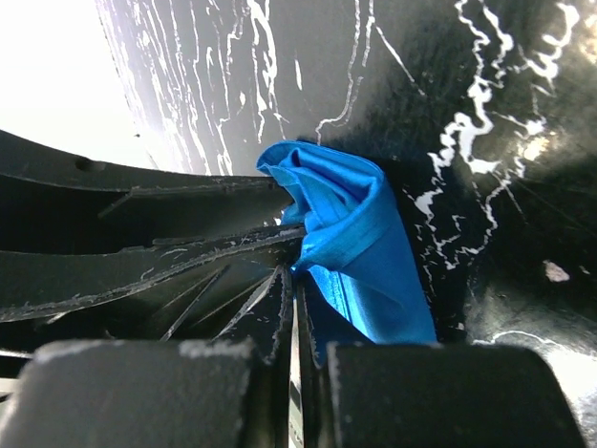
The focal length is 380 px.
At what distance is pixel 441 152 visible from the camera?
0.094 metres

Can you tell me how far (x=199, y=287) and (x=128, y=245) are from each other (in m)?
0.048

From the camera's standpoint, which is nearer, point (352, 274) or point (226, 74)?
point (352, 274)

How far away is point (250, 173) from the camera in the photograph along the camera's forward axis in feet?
0.724

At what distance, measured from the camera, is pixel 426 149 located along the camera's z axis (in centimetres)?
9.8

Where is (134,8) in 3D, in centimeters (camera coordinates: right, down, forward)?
(-13.5, -17.8, 30.6)

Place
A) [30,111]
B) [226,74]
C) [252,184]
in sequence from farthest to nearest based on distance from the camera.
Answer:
[30,111] > [226,74] > [252,184]

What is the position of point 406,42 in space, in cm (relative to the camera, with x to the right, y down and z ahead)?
(2.6, -4.4, 9.0)

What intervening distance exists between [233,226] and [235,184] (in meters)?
0.025

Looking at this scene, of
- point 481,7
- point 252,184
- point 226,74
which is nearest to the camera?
point 481,7

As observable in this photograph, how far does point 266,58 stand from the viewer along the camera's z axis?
15.2cm

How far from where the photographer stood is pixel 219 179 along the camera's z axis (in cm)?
15.2

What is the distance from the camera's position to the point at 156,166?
56.5 centimetres

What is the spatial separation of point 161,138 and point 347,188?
1.211 ft

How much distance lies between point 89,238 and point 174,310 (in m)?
0.047

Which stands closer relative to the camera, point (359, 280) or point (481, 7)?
point (481, 7)

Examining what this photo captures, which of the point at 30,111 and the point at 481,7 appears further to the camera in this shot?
the point at 30,111

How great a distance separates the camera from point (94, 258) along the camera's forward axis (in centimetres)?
11.2

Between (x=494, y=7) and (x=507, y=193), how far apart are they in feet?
0.124

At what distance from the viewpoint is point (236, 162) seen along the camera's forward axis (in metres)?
0.235

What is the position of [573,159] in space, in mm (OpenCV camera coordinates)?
(51, -12, 69)

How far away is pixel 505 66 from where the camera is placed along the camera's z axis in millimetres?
73

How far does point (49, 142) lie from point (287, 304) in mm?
655
